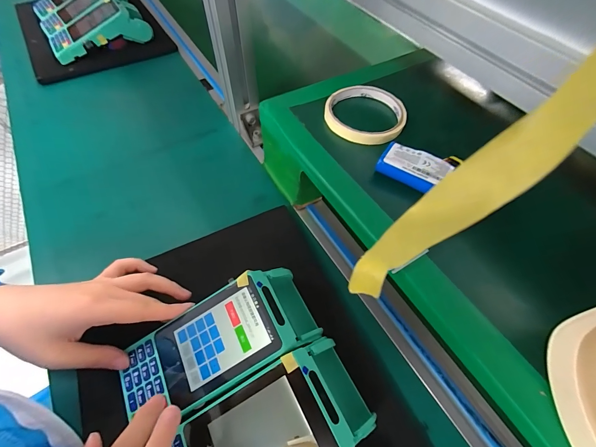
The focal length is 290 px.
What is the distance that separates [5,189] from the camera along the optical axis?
2.711 feet

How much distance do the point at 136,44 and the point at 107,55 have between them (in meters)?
0.056

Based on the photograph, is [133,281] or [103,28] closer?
[133,281]

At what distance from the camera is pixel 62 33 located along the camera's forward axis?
0.534 meters

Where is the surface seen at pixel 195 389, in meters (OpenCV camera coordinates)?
(-0.082, 0.133, 0.234)

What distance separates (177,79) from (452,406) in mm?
628

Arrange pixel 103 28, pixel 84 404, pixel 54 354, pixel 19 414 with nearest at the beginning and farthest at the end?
pixel 19 414 → pixel 54 354 → pixel 84 404 → pixel 103 28

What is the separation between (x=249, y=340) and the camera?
0.238 m

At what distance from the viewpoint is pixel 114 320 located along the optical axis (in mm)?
239

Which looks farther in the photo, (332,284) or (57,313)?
(332,284)

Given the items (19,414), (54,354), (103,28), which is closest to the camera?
(19,414)

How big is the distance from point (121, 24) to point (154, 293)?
0.531 m

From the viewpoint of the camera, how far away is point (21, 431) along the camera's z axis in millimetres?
194

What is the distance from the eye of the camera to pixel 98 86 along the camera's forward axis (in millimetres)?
535

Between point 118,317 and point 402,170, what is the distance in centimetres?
27.5

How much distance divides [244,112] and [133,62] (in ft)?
0.982

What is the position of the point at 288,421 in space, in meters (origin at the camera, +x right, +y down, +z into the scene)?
(-0.007, 0.143, 0.210)

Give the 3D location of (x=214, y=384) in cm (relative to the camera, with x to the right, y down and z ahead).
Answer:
(-6.7, 12.9, 23.2)

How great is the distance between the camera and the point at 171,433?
0.593ft

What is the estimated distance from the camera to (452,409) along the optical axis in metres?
0.267

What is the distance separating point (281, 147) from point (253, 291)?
0.164 meters

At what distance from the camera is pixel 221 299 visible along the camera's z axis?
0.851ft

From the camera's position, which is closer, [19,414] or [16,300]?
[19,414]
